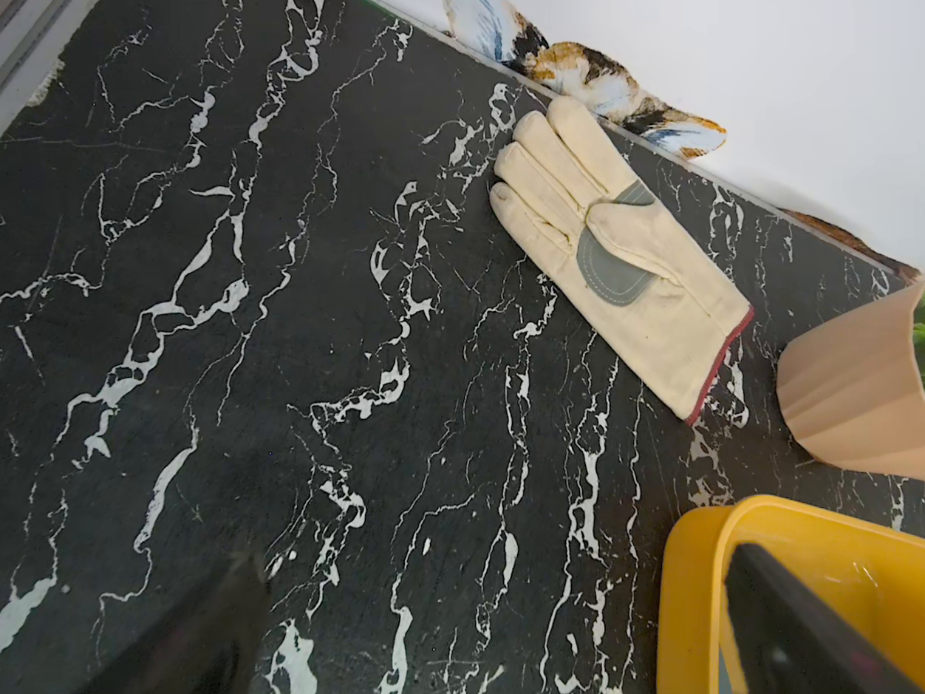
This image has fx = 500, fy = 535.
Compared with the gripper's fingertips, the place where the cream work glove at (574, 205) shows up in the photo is higher.
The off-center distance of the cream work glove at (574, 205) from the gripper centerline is 0.06 metres to the right.
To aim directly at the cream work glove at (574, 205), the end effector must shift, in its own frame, down.
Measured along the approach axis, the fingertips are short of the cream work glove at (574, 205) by 0.32 metres.
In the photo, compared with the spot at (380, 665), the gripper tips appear higher.
